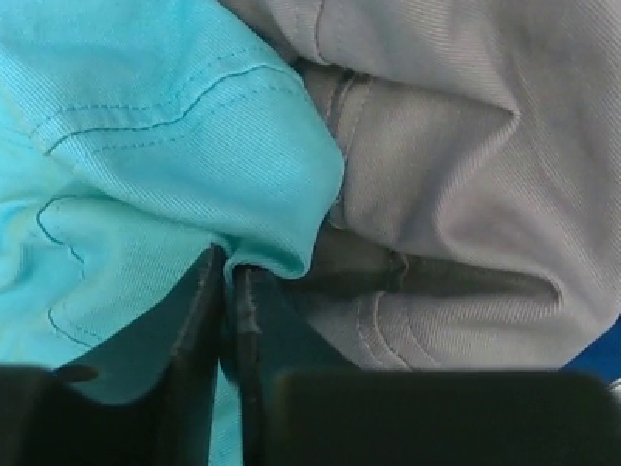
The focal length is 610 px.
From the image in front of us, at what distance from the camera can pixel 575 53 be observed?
11.4 centimetres

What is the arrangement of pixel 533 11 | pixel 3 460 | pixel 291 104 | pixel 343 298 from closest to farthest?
pixel 3 460
pixel 533 11
pixel 291 104
pixel 343 298

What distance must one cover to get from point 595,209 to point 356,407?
116 millimetres

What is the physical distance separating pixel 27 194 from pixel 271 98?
0.230 feet

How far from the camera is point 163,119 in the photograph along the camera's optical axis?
0.126m

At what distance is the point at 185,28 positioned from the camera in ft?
0.434

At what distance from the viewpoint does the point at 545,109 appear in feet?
0.409

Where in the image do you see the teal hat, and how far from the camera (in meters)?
(39, 96), 0.115 meters

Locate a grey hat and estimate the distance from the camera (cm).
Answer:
(457, 50), 11.8 cm

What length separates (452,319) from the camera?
14.1 centimetres

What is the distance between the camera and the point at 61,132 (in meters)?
0.116

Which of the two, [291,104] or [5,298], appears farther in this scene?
[5,298]

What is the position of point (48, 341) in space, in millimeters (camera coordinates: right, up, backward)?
(-70, -29, -157)

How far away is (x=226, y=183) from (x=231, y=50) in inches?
1.16

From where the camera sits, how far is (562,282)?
13.3 cm

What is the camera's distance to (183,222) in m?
0.131

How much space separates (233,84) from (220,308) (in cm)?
5.1

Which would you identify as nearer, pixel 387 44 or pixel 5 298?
pixel 387 44

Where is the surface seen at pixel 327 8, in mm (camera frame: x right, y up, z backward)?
(4, 47, -126)
